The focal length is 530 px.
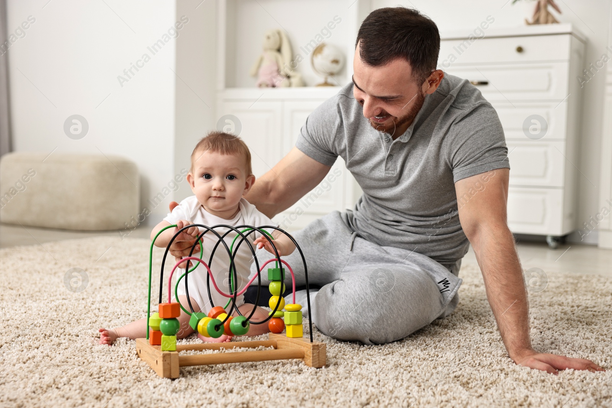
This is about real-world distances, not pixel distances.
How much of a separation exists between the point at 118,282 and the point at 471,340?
0.98 metres

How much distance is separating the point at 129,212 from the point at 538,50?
2.10m

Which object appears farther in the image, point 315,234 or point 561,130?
point 561,130

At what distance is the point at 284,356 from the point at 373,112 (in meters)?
0.49

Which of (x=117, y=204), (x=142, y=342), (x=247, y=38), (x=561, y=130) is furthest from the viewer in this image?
(x=247, y=38)

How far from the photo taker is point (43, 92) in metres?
3.13

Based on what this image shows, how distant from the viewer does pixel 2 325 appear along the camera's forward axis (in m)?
1.06

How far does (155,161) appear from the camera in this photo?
2.87 metres

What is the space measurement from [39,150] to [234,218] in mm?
2550

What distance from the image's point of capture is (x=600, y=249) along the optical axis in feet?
7.91

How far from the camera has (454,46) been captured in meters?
2.42

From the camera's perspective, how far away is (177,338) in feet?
3.36

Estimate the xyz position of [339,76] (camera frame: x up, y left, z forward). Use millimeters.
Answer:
(729, -189, 3035)

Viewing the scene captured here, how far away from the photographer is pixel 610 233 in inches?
95.5

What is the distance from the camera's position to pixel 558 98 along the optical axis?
89.9 inches

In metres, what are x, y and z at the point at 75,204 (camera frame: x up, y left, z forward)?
(0.00, 1.15, 2.67)

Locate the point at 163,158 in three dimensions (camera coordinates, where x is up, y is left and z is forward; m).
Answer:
(0.25, 0.76, 2.85)

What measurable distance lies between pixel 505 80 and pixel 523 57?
12 centimetres

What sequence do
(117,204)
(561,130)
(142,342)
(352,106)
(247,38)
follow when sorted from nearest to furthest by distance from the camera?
(142,342) → (352,106) → (561,130) → (117,204) → (247,38)

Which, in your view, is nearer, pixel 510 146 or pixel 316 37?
pixel 510 146

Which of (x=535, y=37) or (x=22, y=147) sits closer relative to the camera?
(x=535, y=37)

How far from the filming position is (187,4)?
2.79 meters

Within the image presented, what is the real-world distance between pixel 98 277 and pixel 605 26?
2504 millimetres
